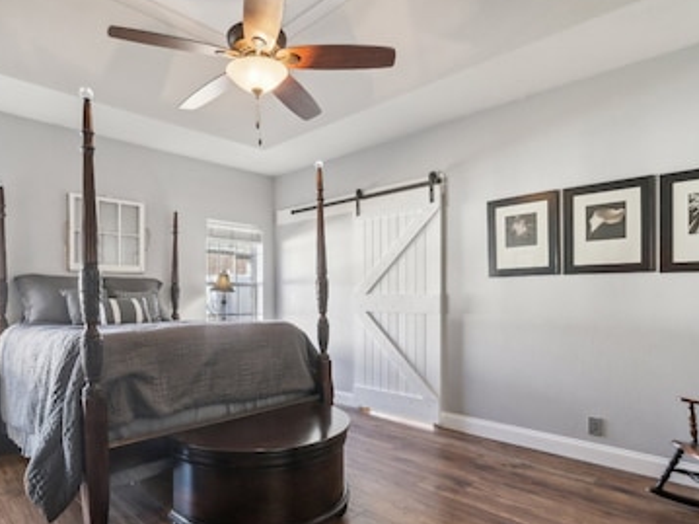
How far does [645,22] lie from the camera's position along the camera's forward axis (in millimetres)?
2874

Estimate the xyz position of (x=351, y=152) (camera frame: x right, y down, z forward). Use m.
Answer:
(-0.01, -1.14, 4.99)

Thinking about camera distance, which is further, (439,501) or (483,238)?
(483,238)

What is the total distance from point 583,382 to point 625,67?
7.16ft

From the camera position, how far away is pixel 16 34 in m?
2.86

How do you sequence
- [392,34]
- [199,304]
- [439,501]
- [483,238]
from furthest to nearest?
[199,304]
[483,238]
[392,34]
[439,501]

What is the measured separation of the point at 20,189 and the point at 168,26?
6.57 feet

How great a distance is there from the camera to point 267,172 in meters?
5.72

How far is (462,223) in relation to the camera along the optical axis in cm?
412

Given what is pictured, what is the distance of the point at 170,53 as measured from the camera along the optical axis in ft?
11.2

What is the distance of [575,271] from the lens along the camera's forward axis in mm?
3500

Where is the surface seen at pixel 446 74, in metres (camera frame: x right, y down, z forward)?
(0.65, -1.28, 3.37)

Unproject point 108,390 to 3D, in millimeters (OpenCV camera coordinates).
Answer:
(-1186, 631, 2106)

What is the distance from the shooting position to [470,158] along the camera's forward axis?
13.5 feet

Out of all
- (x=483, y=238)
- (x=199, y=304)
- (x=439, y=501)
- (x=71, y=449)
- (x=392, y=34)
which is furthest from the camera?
(x=199, y=304)

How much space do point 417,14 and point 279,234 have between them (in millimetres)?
3321

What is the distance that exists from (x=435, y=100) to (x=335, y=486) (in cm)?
295

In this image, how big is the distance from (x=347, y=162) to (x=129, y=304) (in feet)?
8.72

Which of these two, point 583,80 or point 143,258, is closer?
point 583,80

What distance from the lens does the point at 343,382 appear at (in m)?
4.93

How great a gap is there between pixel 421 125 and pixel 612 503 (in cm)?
322

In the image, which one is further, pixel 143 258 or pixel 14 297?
pixel 143 258

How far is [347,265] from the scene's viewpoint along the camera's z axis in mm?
4951
